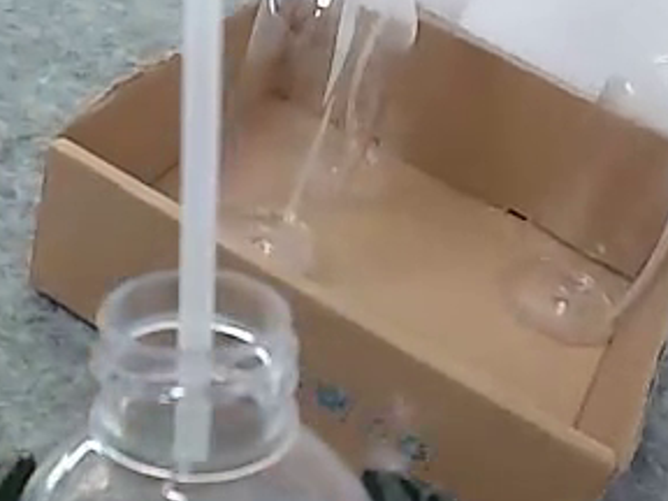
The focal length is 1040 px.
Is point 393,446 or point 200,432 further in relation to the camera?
point 393,446

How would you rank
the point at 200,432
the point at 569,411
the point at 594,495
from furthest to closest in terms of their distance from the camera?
the point at 569,411
the point at 594,495
the point at 200,432

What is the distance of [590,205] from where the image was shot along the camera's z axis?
14.17 inches

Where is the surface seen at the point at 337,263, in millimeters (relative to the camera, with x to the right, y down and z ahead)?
(1, 4, 339)

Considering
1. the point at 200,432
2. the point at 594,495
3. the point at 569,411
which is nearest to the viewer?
the point at 200,432

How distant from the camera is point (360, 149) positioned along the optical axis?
36.1 cm

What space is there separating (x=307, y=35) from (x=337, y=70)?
17 mm

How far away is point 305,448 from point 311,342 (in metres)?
0.15

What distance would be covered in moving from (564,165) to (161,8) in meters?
0.17

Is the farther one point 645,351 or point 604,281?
point 604,281

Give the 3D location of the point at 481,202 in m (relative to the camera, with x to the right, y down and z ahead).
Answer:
(0.052, -0.017, 0.387)

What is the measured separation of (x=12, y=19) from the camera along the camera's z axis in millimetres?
388

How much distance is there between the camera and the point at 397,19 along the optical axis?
288mm

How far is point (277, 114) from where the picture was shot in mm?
369

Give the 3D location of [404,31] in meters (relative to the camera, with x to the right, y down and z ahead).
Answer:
(0.019, -0.060, 0.293)

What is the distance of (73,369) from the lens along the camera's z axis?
273 millimetres

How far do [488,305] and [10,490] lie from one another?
246 mm

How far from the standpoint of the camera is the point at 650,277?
33.6cm

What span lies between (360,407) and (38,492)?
0.15 m

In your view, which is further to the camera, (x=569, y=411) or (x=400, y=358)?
(x=569, y=411)

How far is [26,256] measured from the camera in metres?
0.30

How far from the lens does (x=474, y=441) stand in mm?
247
